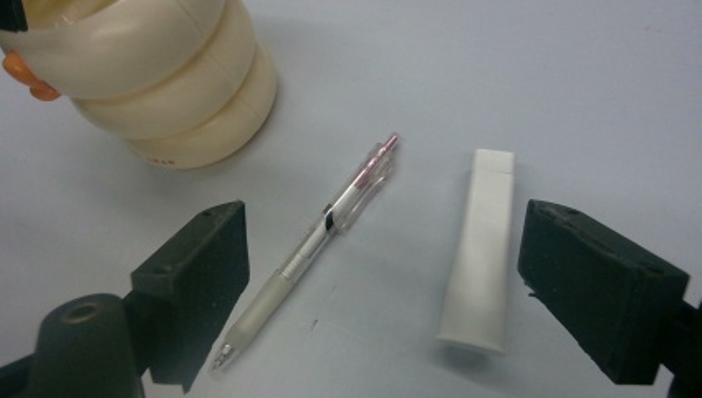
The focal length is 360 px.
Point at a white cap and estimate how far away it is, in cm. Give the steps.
Position in the image: (480, 249)
Endpoints: (470, 349), (482, 149)
Apparent size = √((482 - 470)² + (349 - 149)²) = 200 px
Physical size ≈ 8.7 cm
Depth = focal length × physical size / apparent size = 360 × 8.7 / 200 = 15.7 cm
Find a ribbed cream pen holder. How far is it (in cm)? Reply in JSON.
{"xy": [169, 78], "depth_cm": 16.0}
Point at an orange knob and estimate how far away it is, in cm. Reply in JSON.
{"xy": [25, 78], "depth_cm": 14.6}
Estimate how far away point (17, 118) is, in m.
0.276
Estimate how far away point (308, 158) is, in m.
0.208
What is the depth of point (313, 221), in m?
0.191
